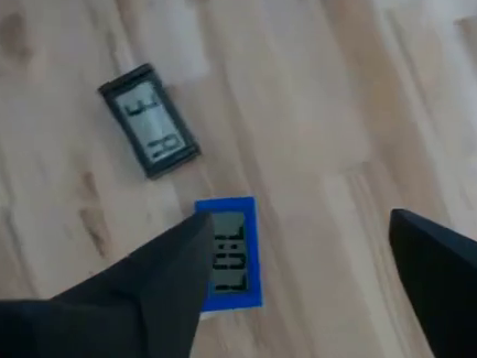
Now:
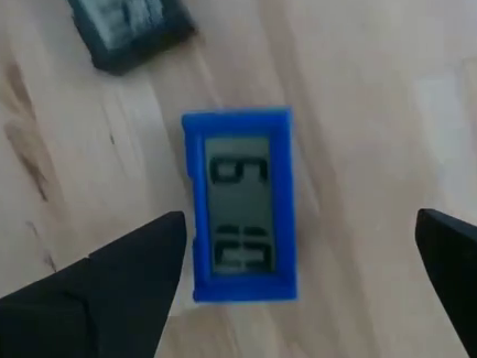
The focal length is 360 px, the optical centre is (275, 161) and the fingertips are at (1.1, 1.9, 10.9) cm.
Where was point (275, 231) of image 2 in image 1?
[248, 266]
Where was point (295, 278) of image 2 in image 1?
[261, 292]
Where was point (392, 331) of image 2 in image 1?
[321, 326]
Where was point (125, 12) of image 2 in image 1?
[162, 145]
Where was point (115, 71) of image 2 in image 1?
[152, 177]
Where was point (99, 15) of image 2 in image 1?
[147, 146]
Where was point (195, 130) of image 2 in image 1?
[201, 209]
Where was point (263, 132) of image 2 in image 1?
[240, 210]
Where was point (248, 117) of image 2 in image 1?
[231, 201]
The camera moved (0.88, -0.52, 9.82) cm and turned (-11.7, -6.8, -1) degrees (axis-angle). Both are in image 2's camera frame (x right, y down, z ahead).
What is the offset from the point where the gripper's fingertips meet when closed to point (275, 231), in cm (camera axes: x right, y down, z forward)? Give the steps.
Match in image 1: (248, 266)
Lens distortion: small
Corrected for the turn = (248, 266) rotated by (11.7, 6.8, 1) degrees = (290, 189)
Shift in y = 189 − 231 = -42 px
Pixels from centre = 189 − 161 = 28 px
Depth = (focal length × move down − pixels from centre × move ahead) ÷ shift = (360 × (-0.52) − 28 × 9.82) ÷ (-42) = (-187.2 − 274.96) ÷ (-42) = -462.16 ÷ (-42) = 11.0 cm
Right of the camera = (x − centre x) × depth ÷ focal length = (275 − 275) × 11.0 ÷ 360 = 0.0 cm
Down from the camera = (y − centre y) × depth ÷ focal length = (231 − 161) × 11.0 ÷ 360 = 2.1 cm
From the fingertips = (right, down, depth) − fingertips = (0.0, 2.1, 11.0) − (1.1, 1.9, 10.9) = (-1.1, 0.2, 0.1) cm
Would the fingertips close on that exact spot? yes
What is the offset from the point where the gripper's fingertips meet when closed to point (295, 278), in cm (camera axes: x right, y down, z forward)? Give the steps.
Match in image 1: (261, 292)
Lens distortion: small
Corrected for the turn = (261, 292) rotated by (11.7, 6.8, 1) degrees = (302, 214)
Shift in y = 214 − 278 = -64 px
Pixels from centre = 214 − 161 = 53 px
Depth = (focal length × move down − pixels from centre × move ahead) ÷ shift = (360 × (-0.52) − 53 × 9.82) ÷ (-64) = (-187.2 − 520.46) ÷ (-64) = -707.66 ÷ (-64) = 11.1 cm
Right of the camera = (x − centre x) × depth ÷ focal length = (295 − 275) × 11.1 ÷ 360 = 0.6 cm
Down from the camera = (y − centre y) × depth ÷ focal length = (278 − 161) × 11.1 ÷ 360 = 3.6 cm
From the fingertips = (right, down, depth) − fingertips = (0.6, 3.6, 11.1) − (1.1, 1.9, 10.9) = (-0.5, 1.7, 0.2) cm
Would the fingertips close on that exact spot? maybe
